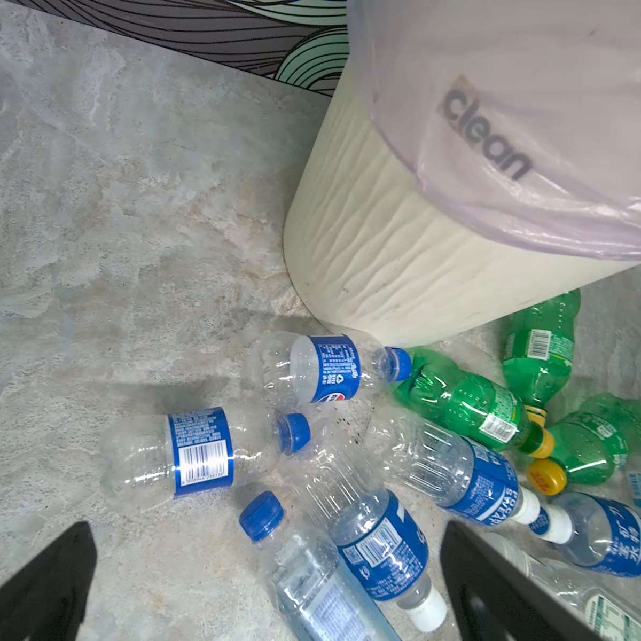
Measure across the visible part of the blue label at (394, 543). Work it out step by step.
True size ≈ 5.9 cm
Edges: (354, 574), (417, 526)
Size in the image = sqrt((417 - 354)^2 + (574 - 526)^2) = 79 px
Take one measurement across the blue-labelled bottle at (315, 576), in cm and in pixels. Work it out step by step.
True size ≈ 5.5 cm
Edges: (275, 606), (341, 558)
Size in the image = sqrt((341 - 275)^2 + (606 - 558)^2) = 82 px
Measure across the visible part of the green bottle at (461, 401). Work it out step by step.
True size ≈ 15.9 cm
Edges: (411, 374), (551, 449)
Size in the image = sqrt((551 - 411)^2 + (449 - 374)^2) = 159 px
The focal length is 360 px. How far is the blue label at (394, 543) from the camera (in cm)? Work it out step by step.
Depth = focal length * true size / size in the image = 360 * 5.9 / 79 = 26.9 cm
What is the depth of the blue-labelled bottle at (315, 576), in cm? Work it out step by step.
Depth = focal length * true size / size in the image = 360 * 5.5 / 82 = 24.1 cm
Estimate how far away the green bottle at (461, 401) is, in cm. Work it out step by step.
Depth = focal length * true size / size in the image = 360 * 15.9 / 159 = 36.0 cm
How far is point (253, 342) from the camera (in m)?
0.350
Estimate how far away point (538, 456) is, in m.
0.358
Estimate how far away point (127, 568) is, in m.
0.266
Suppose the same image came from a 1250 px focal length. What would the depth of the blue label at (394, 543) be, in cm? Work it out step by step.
Depth = focal length * true size / size in the image = 1250 * 5.9 / 79 = 93.4 cm
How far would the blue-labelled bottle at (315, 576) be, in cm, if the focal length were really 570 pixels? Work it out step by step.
Depth = focal length * true size / size in the image = 570 * 5.5 / 82 = 38.2 cm
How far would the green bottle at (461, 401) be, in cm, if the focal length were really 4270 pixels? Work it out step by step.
Depth = focal length * true size / size in the image = 4270 * 15.9 / 159 = 427.0 cm
